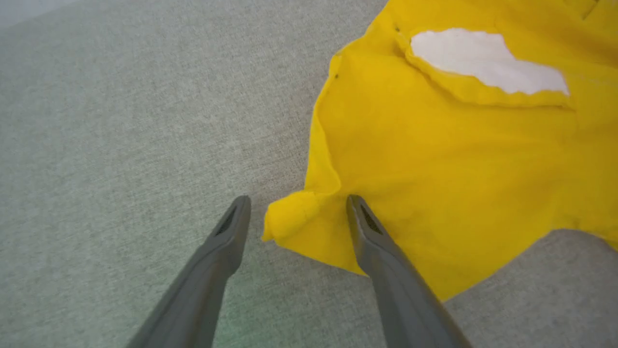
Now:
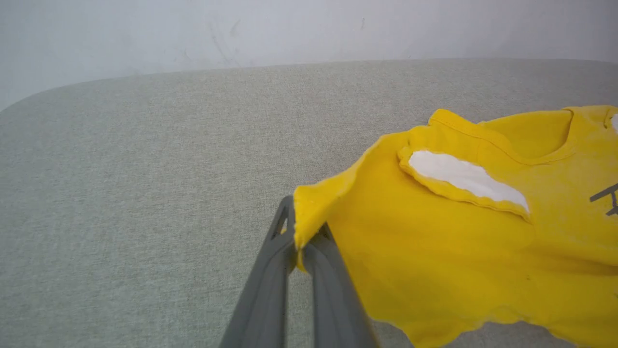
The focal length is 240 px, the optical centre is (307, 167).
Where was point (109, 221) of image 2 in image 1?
out of view
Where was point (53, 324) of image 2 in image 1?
out of view
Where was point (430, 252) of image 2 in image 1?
hidden
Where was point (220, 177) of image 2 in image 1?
[67, 181]
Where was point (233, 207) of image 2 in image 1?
[87, 228]
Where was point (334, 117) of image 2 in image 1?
[236, 39]
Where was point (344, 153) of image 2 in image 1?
[251, 99]
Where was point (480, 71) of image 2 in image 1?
out of view
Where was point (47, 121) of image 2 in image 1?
out of view
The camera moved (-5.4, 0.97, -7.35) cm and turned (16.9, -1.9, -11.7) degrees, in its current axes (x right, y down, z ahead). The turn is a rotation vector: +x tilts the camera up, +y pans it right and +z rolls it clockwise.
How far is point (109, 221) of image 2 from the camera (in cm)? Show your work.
In image 1: out of view, so can't triangulate
Depth by eye ≈ 16.9 cm
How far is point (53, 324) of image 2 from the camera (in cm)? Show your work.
In image 1: out of view, so can't triangulate
Depth by eye ≈ 13.0 cm
